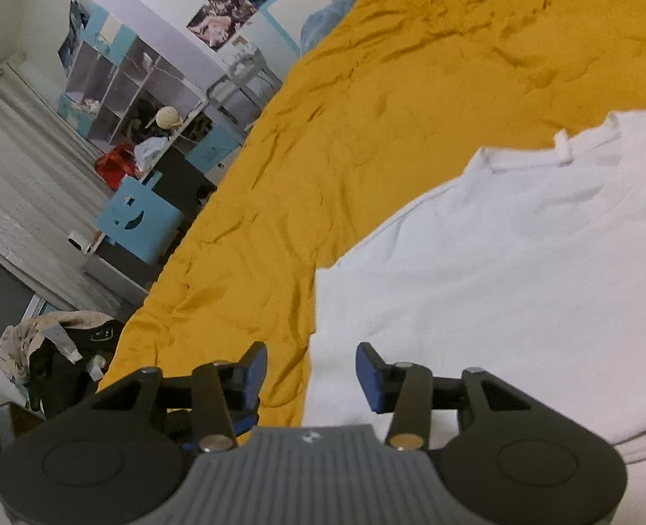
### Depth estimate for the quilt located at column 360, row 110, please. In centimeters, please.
60.6

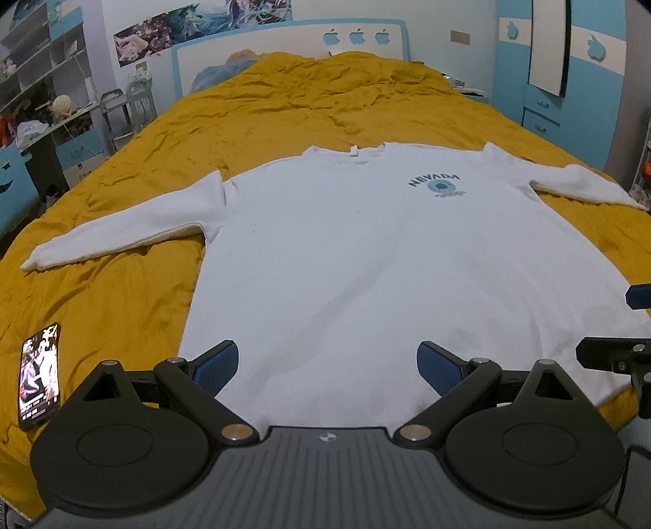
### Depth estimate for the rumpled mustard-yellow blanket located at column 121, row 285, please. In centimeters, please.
33.2

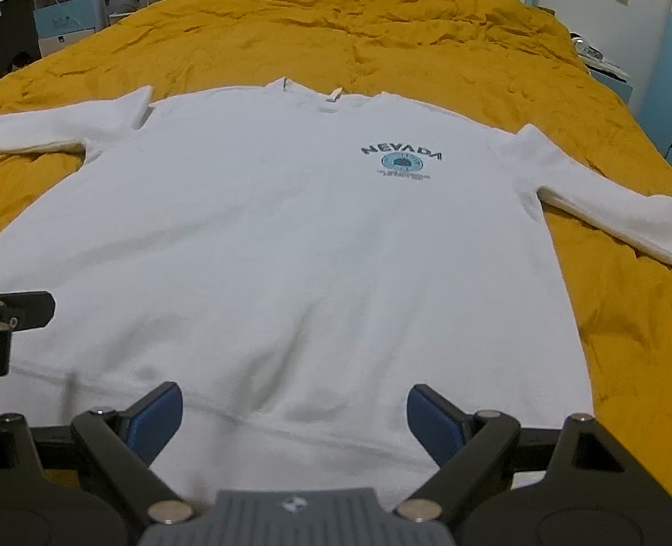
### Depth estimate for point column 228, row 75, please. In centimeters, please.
70.8

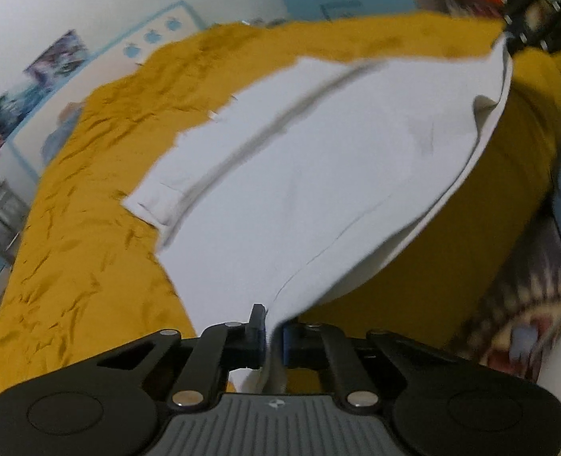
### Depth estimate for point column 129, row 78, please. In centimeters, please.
134.2

